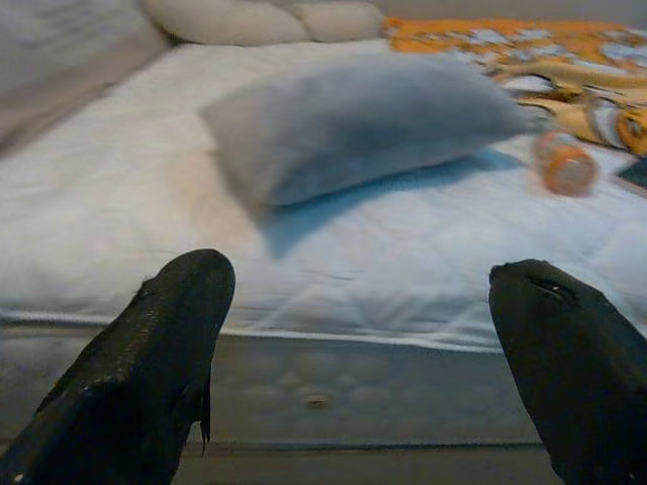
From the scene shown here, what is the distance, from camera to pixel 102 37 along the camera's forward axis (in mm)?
978

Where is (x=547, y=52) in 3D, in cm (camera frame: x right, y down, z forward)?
(59.7, -52.3, 112.7)

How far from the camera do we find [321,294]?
0.447m

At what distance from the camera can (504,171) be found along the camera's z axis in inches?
23.10

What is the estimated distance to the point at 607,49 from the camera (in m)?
1.136

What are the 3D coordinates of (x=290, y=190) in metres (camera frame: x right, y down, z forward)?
(-0.038, -0.057, 0.438)

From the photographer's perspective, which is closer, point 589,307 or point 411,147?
point 589,307

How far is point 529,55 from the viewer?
3.598 feet

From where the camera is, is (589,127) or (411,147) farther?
(589,127)

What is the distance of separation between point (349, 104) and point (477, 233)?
20.9cm

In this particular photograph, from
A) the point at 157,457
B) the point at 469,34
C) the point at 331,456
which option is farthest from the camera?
the point at 469,34

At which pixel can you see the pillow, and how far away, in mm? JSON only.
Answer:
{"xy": [364, 120], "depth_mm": 463}

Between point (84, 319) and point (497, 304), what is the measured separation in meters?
0.459

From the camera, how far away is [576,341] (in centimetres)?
7.0

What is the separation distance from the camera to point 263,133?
440 mm

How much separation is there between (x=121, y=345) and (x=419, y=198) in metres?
0.497

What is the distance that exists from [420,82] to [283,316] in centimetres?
31.8

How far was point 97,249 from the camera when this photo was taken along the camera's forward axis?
471 mm
